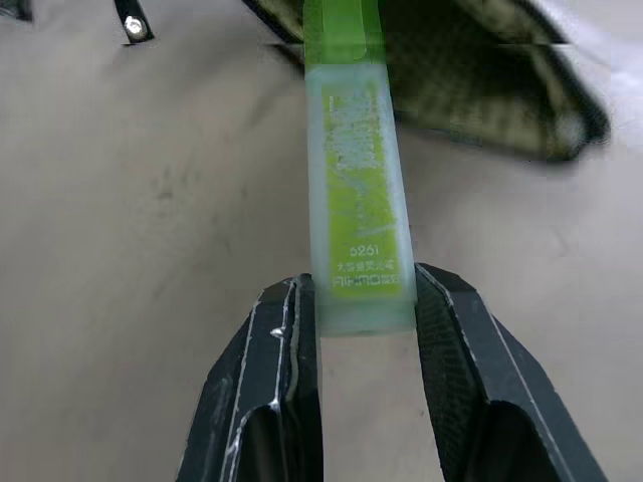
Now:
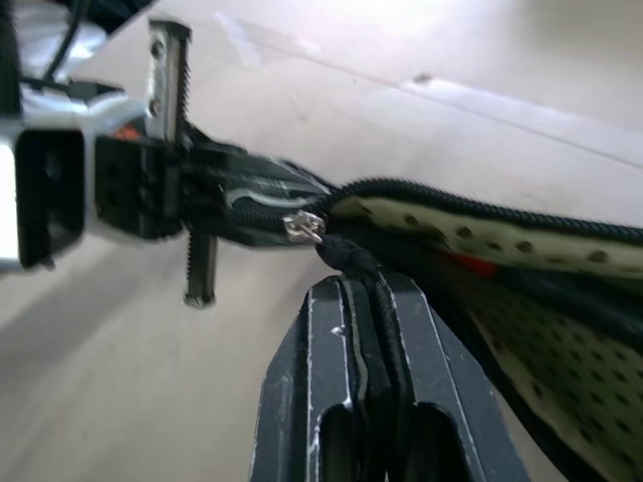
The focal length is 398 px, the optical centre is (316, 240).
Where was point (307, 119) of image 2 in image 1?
out of view
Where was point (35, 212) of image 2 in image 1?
out of view
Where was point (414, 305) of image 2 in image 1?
on the gripper
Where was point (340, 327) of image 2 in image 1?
on the gripper
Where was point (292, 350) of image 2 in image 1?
on the gripper
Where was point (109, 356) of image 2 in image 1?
out of view
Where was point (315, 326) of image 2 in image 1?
on the gripper
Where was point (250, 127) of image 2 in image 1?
out of view
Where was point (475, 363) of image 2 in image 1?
on the gripper
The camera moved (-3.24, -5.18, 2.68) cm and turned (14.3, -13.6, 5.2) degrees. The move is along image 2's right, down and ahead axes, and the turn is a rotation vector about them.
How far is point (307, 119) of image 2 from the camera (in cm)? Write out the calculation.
Match in image 1: out of view, so can't triangulate
Estimated depth: about 28.2 cm
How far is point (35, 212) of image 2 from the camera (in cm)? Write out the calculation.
Match in image 1: out of view, so can't triangulate
Estimated depth: about 11.8 cm
